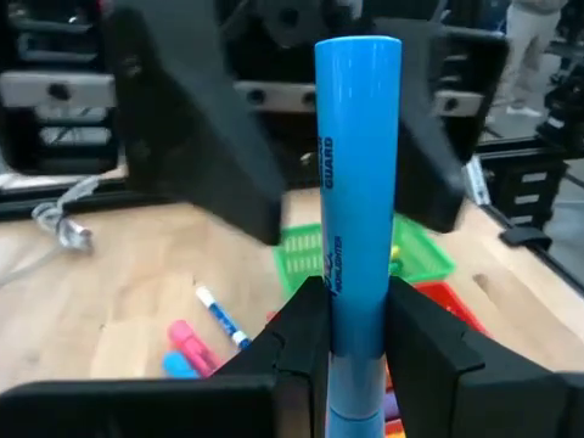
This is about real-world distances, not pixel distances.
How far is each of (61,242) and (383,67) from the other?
0.535 m

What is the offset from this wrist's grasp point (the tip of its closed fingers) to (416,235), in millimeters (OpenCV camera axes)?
(112, -3, 288)

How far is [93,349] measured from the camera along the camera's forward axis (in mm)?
358

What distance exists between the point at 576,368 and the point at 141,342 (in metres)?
0.373

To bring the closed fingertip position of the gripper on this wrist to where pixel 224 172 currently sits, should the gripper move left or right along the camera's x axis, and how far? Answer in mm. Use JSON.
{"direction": "left", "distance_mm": 30}

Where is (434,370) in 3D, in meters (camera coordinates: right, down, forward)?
(0.024, 0.025, 0.064)

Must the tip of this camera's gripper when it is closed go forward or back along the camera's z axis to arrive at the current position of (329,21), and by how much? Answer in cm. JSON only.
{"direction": "forward", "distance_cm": 3.2}

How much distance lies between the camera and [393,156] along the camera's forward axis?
0.270 ft

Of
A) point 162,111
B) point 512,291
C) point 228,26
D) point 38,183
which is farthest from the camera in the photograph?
point 38,183

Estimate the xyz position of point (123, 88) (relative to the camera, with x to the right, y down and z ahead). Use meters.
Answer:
(-0.048, -0.037, 0.114)

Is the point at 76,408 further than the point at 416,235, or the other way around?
the point at 416,235

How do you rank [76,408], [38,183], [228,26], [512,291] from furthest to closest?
1. [38,183]
2. [512,291]
3. [228,26]
4. [76,408]

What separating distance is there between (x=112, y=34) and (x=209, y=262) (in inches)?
14.58

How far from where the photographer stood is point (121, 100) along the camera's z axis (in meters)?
0.117

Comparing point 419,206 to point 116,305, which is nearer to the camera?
point 419,206

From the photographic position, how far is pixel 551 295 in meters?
0.379

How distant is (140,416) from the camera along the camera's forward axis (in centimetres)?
3.7

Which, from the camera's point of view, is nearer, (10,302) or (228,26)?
(228,26)

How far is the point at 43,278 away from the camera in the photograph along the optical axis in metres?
0.451

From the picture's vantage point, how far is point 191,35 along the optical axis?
106 millimetres

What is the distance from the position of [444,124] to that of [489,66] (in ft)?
0.095

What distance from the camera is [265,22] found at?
133 mm

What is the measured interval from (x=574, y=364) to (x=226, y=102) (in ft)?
1.183

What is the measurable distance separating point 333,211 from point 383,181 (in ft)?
0.040

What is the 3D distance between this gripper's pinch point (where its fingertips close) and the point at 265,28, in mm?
91

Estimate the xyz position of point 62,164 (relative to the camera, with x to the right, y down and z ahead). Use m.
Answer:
(-0.080, -0.019, 0.141)

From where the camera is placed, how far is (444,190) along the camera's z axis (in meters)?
0.086
